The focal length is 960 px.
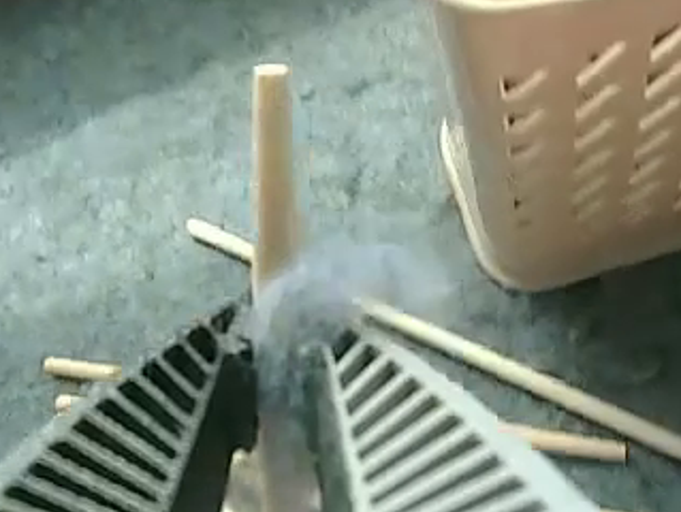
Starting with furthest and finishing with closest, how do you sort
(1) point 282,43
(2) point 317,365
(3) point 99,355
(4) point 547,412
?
(1) point 282,43 > (3) point 99,355 > (4) point 547,412 > (2) point 317,365

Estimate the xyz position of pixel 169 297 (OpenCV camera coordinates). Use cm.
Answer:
(-6.1, 1.5, 34.3)

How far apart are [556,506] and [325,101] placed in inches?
10.95

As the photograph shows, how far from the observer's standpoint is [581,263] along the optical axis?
0.309 metres

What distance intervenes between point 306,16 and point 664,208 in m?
0.160

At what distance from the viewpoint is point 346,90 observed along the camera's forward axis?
359 mm

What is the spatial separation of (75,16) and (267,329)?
30.6cm

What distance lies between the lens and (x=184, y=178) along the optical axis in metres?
0.360

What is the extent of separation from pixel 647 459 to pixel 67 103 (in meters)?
0.251

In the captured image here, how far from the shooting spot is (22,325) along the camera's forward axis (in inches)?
13.84

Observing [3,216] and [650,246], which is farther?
[3,216]

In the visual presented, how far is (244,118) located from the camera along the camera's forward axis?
0.364m

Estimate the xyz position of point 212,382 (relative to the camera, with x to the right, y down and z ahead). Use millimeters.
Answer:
(-16, 16, 121)

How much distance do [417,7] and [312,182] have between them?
81 millimetres

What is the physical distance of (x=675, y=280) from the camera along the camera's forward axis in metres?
0.310

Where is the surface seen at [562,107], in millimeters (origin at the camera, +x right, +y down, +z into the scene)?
(49, -33, 216)

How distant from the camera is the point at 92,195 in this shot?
14.39 inches

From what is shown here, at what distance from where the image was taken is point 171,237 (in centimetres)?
35.2

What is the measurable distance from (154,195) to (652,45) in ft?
0.691

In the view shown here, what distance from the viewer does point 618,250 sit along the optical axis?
12.07 inches

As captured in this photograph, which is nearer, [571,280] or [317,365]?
[317,365]

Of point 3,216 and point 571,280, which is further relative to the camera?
point 3,216

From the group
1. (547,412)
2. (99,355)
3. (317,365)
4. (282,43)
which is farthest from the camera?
(282,43)
